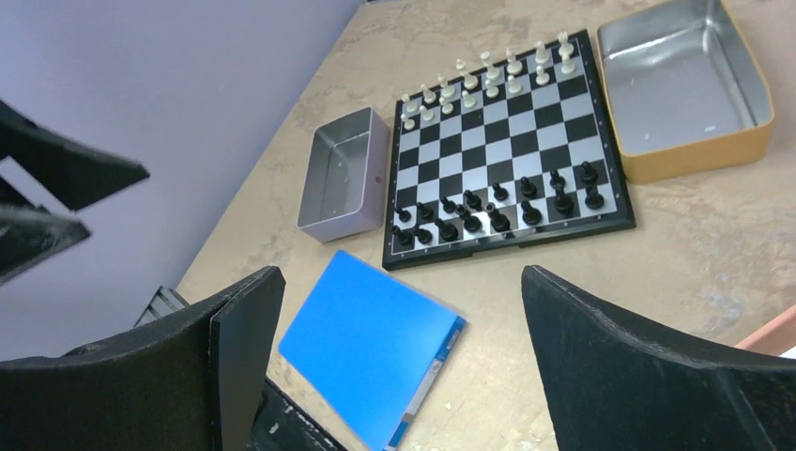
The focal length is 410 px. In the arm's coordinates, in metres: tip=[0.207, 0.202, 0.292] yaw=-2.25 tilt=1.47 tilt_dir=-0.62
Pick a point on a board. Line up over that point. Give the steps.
Board: pixel (537, 131)
Where the gripper would land: (565, 396)
Error right in the image ≈ 0.032 m, ignoring height (the point only appears left of the landing spot because of the viewpoint)
Error up in the image ≈ 0.289 m
Image right, in the arm's axes = (cos(yaw), sin(yaw)) = (cos(-2.25), sin(-2.25)) = (-0.628, -0.778)
Image up, in the arm's axes = (-sin(yaw), cos(yaw)) = (0.778, -0.628)
Move = error right × image right + error up × image up = 0.032 × (-0.628, -0.778) + 0.289 × (0.778, -0.628) = (0.205, -0.206) m
Goal = tip + move = (0.207, 0.202) + (0.205, -0.206) = (0.412, -0.004) m
Length of the move = √(0.205² + (-0.206)²) = 0.291 m
Lined up already (within 0.02 m)? 0.291 ≥ 0.02, so no
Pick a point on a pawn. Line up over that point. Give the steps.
Pawn: pixel (543, 77)
Where the gripper would land: (565, 396)
Error right in the image ≈ 0.054 m, ignoring height (the point only appears left of the landing spot because of the viewpoint)
Error up in the image ≈ 0.363 m
Image right, in the arm's axes = (cos(yaw), sin(yaw)) = (cos(-2.25), sin(-2.25)) = (-0.628, -0.778)
Image up, in the arm's axes = (-sin(yaw), cos(yaw)) = (0.778, -0.628)
Move = error right × image right + error up × image up = 0.054 × (-0.628, -0.778) + 0.363 × (0.778, -0.628) = (0.249, -0.270) m
Goal = tip + move = (0.207, 0.202) + (0.249, -0.270) = (0.456, -0.068) m
Length of the move = √(0.249² + (-0.270)²) = 0.367 m
Lined up already (within 0.02 m)? 0.367 ≥ 0.02, so no
